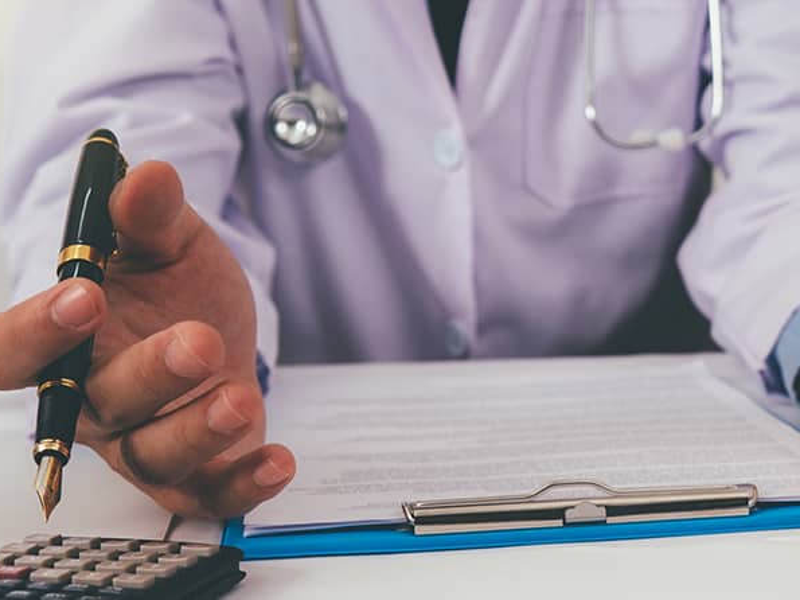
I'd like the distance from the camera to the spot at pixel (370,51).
863 millimeters

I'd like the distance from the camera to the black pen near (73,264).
514 millimeters

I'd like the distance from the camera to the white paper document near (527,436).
634 millimeters

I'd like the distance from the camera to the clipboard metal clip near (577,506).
541 millimeters

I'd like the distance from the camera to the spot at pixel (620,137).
903 millimeters

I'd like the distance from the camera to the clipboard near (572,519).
541 millimeters

